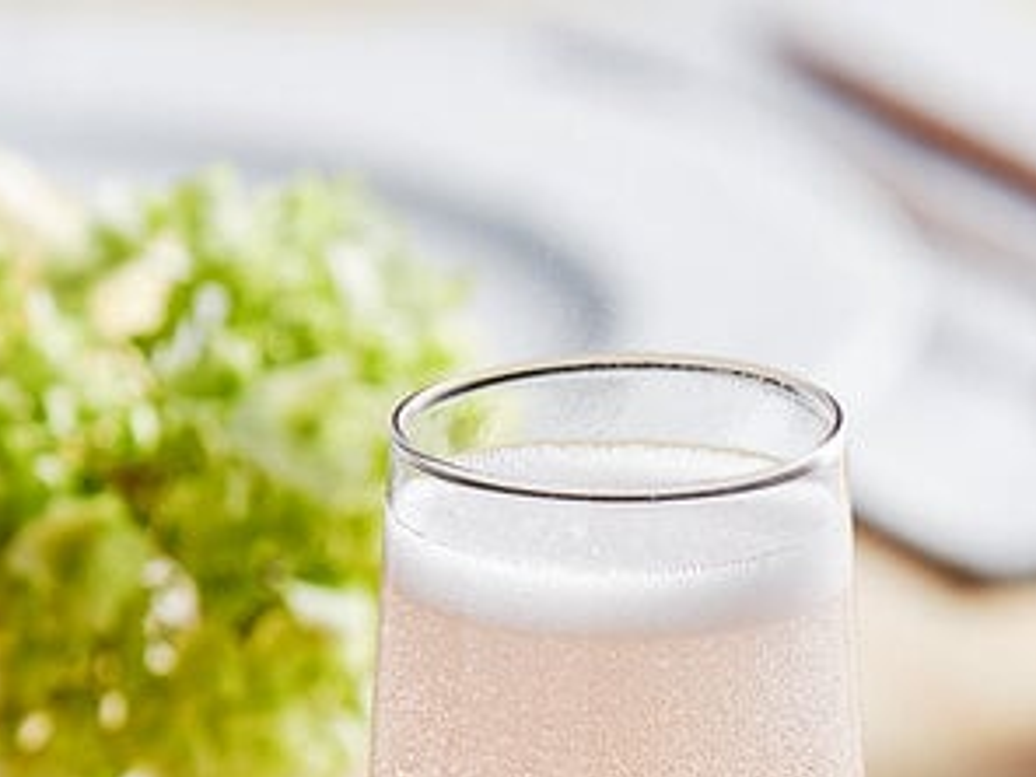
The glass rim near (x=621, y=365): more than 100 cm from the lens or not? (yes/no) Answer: No
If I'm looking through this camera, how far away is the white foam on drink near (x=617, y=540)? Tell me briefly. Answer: In camera coordinates, the white foam on drink near (x=617, y=540) has a depth of 58.6 cm.
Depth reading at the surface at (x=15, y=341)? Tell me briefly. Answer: The distance from the camera to the surface at (x=15, y=341) is 71.8 cm.
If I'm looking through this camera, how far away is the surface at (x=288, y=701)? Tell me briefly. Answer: The camera is separated from the surface at (x=288, y=701) by 71.7 cm.
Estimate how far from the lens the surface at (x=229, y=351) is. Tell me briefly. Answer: The distance from the camera to the surface at (x=229, y=351) is 71.4 cm.
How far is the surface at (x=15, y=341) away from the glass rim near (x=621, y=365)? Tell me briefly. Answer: The straight-line distance between the surface at (x=15, y=341) and the glass rim near (x=621, y=365) is 13.2 cm.
